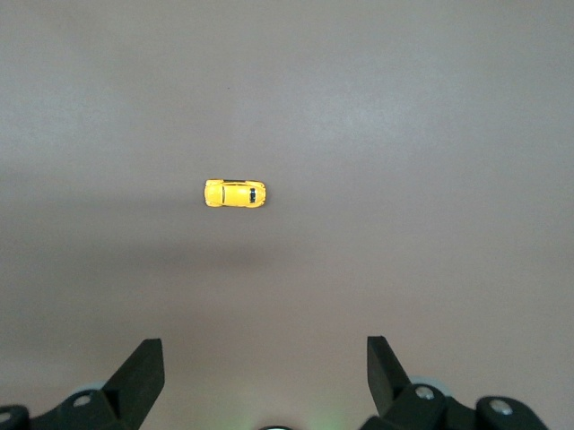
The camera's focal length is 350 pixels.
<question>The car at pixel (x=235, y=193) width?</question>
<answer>4.4 centimeters</answer>
